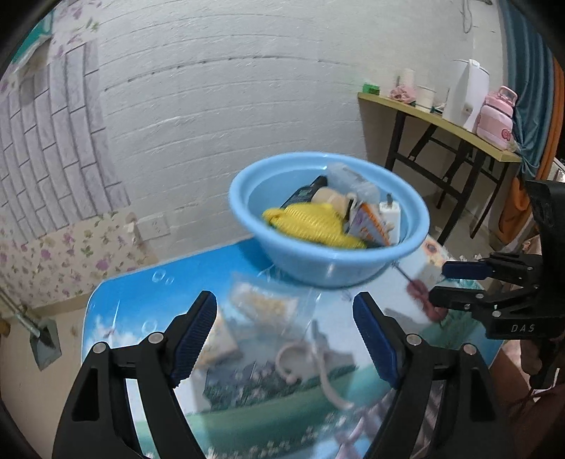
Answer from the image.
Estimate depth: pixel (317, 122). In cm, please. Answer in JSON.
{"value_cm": 70.9}
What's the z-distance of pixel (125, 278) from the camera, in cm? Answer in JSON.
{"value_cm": 25.9}
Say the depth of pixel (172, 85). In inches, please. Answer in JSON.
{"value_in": 17.3}
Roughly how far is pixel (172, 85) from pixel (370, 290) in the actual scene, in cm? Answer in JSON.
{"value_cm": 67.2}
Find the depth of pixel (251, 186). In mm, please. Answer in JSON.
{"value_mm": 296}
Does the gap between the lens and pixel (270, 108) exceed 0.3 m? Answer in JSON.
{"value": true}
